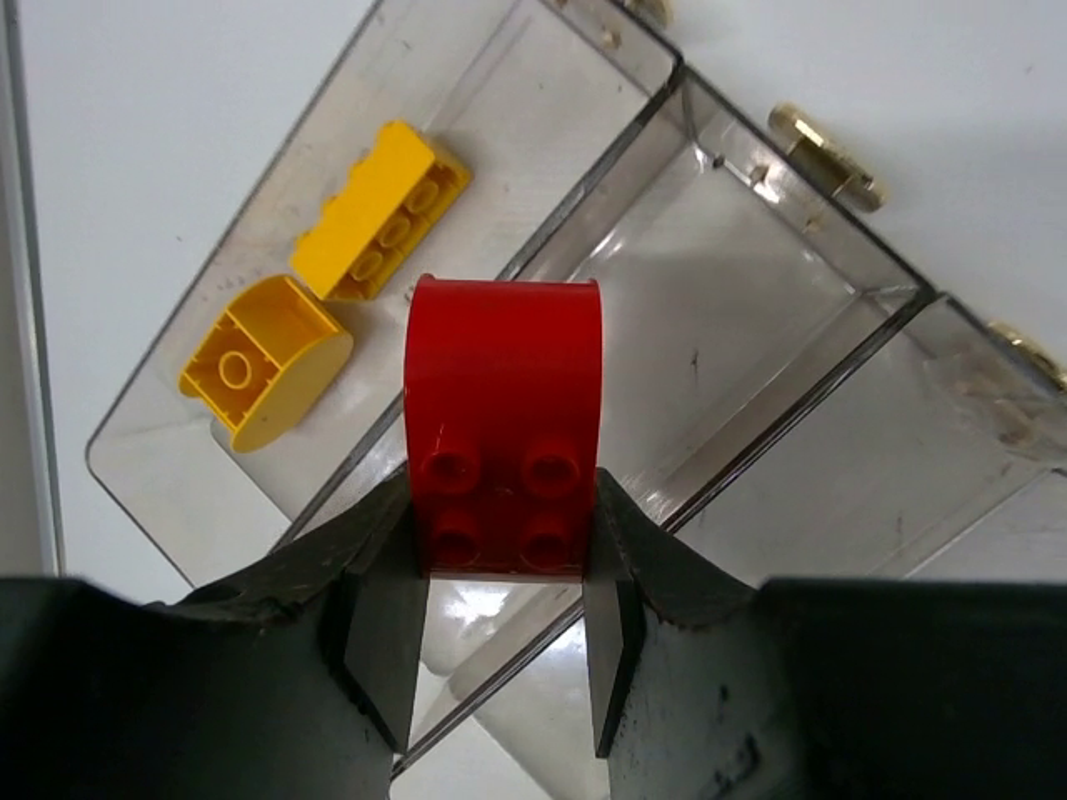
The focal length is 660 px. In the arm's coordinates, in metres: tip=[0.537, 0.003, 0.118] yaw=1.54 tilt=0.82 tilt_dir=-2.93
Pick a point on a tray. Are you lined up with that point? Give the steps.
Tray: at (667, 104)
Going straight down, the gripper lands at: (506, 479)
Offset right in the picture ≈ 0.032 m
Offset up in the picture ≈ 0.091 m
Picture right, in the arm's axes = (cos(yaw), sin(yaw)) = (cos(1.54), sin(1.54)) = (0.031, 1.000)
Picture up, in the arm's axes = (-sin(yaw), cos(yaw)) = (-1.000, 0.031)
Move = offset right × picture right + offset up × picture up = 0.032 × (0.031, 1.000) + 0.091 × (-1.000, 0.031) = (-0.090, 0.035) m
Target = tip + move = (0.537, 0.003) + (-0.090, 0.035) = (0.447, 0.038) m
Distance to move = √((-0.090)² + 0.035²) = 0.097 m
Lined up (within 0.02 m)? 0.097 ≥ 0.02, so no
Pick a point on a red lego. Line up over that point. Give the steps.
Red lego: at (504, 384)
Going straight down, the gripper lands at: (506, 479)
Offset right in the picture ≈ 0.010 m
Offset up in the picture ≈ 0.024 m
Picture right, in the arm's axes = (cos(yaw), sin(yaw)) = (cos(1.54), sin(1.54)) = (0.031, 1.000)
Picture up, in the arm's axes = (-sin(yaw), cos(yaw)) = (-1.000, 0.031)
Move = offset right × picture right + offset up × picture up = 0.010 × (0.031, 1.000) + 0.024 × (-1.000, 0.031) = (-0.024, 0.011) m
Target = tip + move = (0.537, 0.003) + (-0.024, 0.011) = (0.513, 0.014) m
Distance to move = √((-0.024)² + 0.011²) = 0.026 m
Lined up already (within 0.02 m)? 0.026 ≥ 0.02, so no
